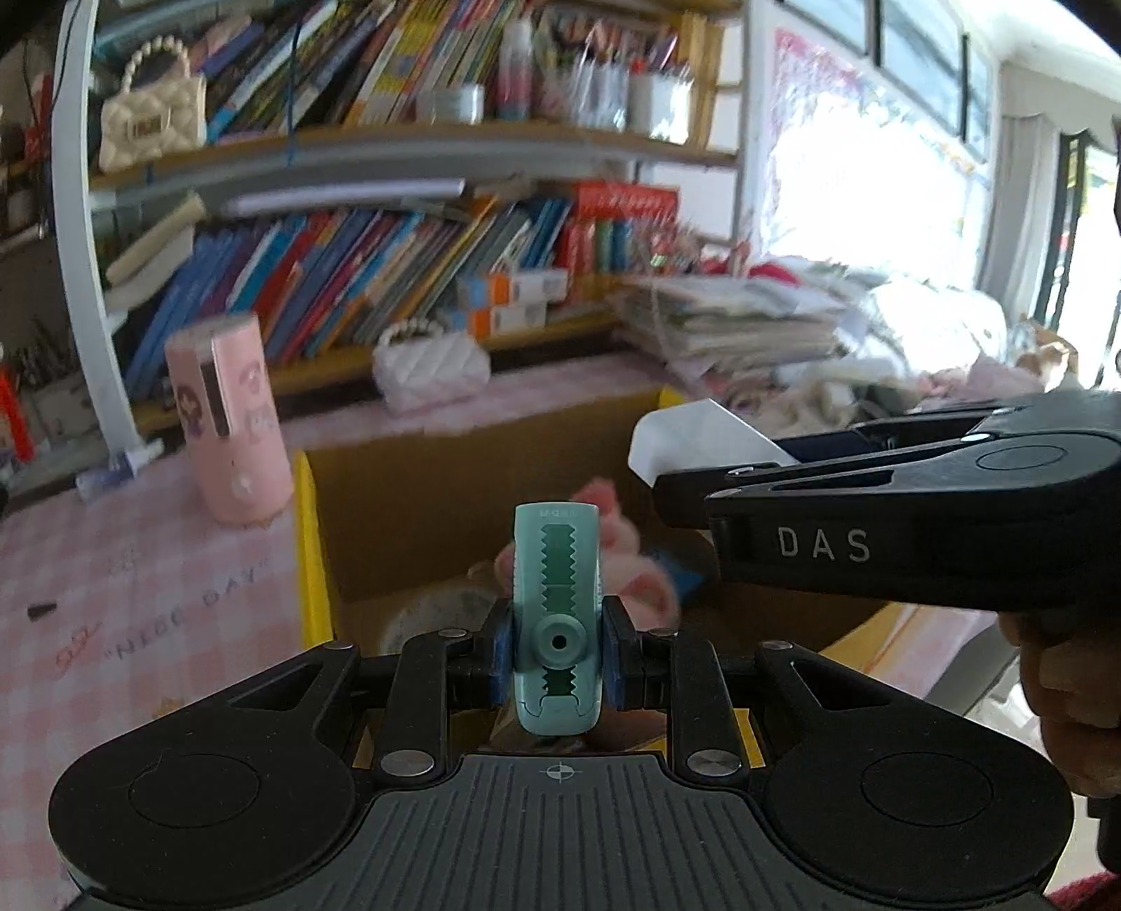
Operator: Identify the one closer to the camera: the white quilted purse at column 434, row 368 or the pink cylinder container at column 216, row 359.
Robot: The pink cylinder container
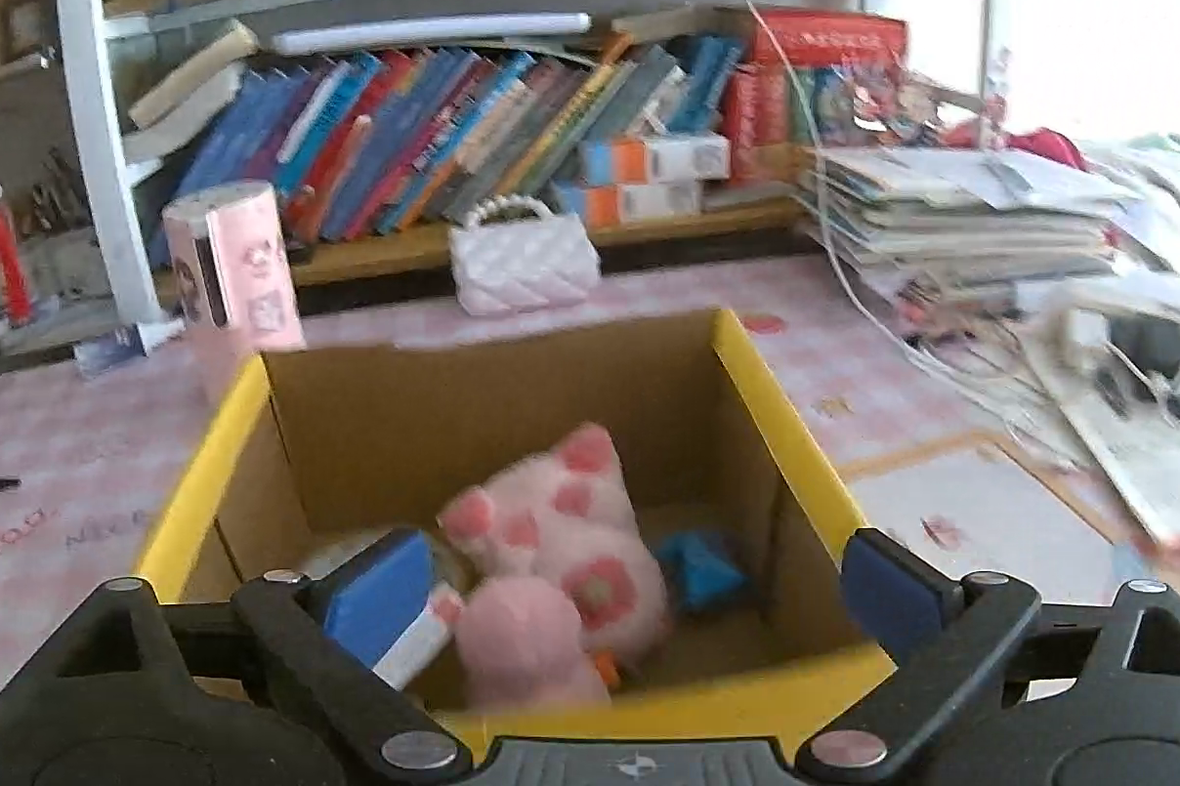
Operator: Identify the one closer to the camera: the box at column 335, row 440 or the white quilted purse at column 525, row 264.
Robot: The box
